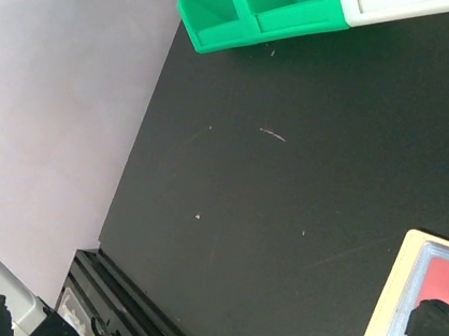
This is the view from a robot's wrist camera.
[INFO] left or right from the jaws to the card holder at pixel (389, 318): right
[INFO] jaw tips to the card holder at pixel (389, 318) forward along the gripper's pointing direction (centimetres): 13
